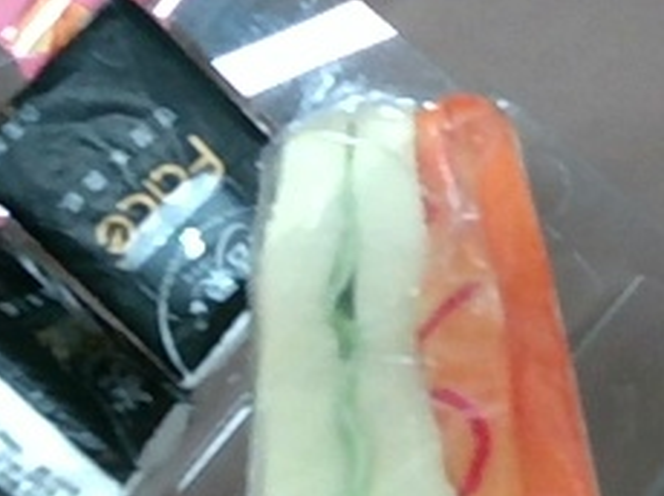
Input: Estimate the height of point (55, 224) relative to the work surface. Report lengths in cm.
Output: approx. 12.1 centimeters
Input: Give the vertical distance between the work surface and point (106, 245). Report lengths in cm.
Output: approx. 12.1 centimeters
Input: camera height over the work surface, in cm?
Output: approx. 36.4 centimeters
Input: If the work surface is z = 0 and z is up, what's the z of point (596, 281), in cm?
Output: approx. 0.0 centimeters
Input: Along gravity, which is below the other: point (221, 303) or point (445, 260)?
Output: point (221, 303)
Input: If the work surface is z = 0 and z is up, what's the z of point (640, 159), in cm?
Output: approx. 0.0 centimeters
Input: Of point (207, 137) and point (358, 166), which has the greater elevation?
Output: point (358, 166)
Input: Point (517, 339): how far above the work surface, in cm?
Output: approx. 19.4 centimeters
